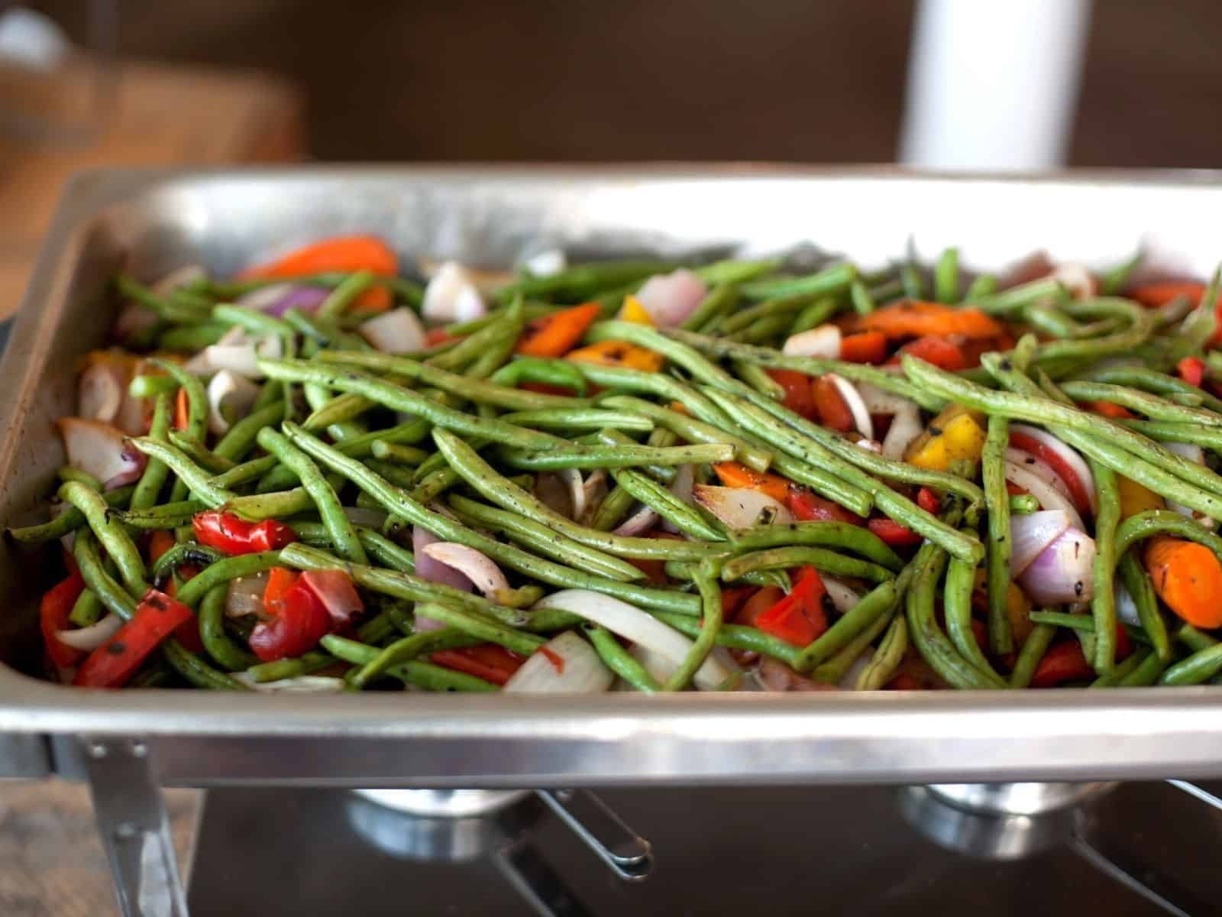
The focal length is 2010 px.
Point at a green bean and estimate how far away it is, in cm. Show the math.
Pixel: (483, 542)
Edges: (285, 432), (692, 611)
Size in pixels = sqrt((692 - 285)**2 + (611 - 432)**2) = 445 px
True size ~ 12.9 cm
Depth = focal length * true size / size in pixels = 2010 * 12.9 / 445 = 58.3 cm
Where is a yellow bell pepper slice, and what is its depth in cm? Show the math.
Pixel: (619, 356)
Edges: (570, 351), (665, 361)
Size in pixels = sqrt((665 - 570)**2 + (361 - 351)**2) = 96 px
True size ~ 3.2 cm
Depth = focal length * true size / size in pixels = 2010 * 3.2 / 96 = 67.0 cm
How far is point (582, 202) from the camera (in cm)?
75.3
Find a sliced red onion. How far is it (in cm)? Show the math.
Pixel: (638, 629)
Edges: (555, 592), (728, 675)
Size in pixels = sqrt((728 - 555)**2 + (675 - 592)**2) = 192 px
True size ~ 5.4 cm
Depth = focal length * true size / size in pixels = 2010 * 5.4 / 192 = 56.5 cm
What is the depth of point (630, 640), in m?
0.566
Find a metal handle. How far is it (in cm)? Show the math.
Pixel: (602, 831)
Edges: (535, 790), (649, 872)
Size in pixels = sqrt((649 - 535)**2 + (872 - 790)**2) = 140 px
True size ~ 4.1 cm
Depth = focal length * true size / size in pixels = 2010 * 4.1 / 140 = 58.9 cm
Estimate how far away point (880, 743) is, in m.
0.496
